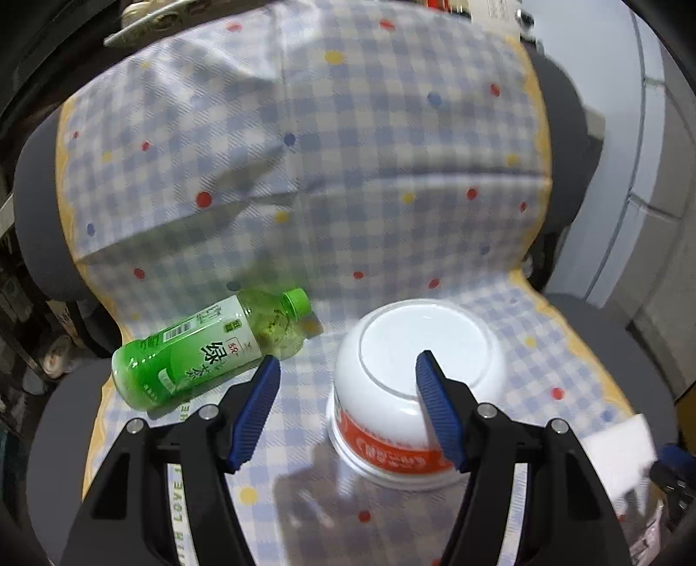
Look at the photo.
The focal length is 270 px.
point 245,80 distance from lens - 15.5 cm
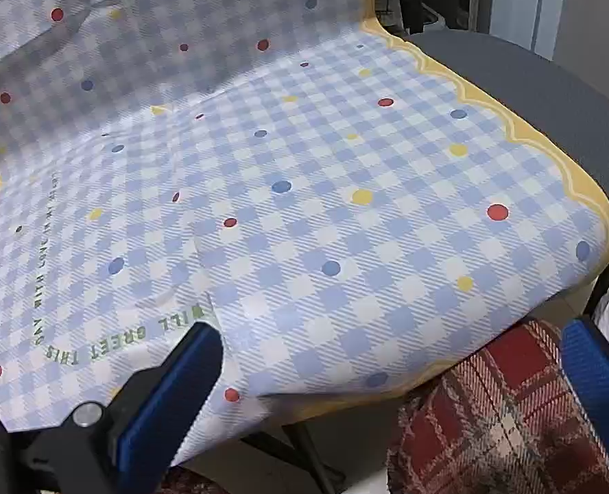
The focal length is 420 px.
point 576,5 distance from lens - 49.0 cm
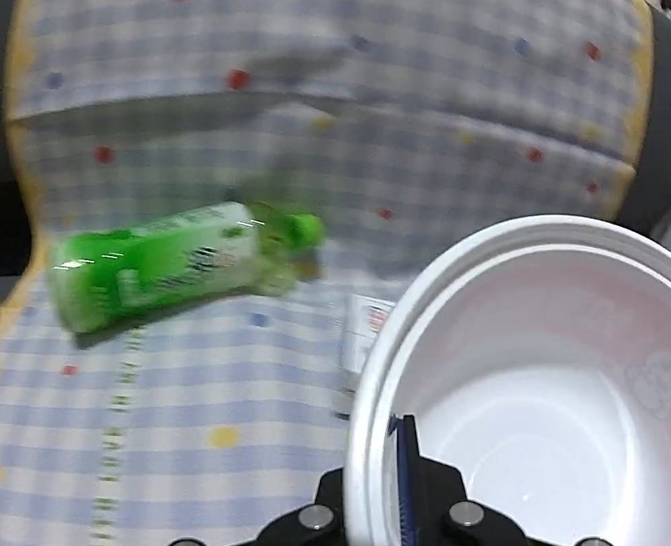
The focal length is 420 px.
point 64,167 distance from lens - 29.8 cm
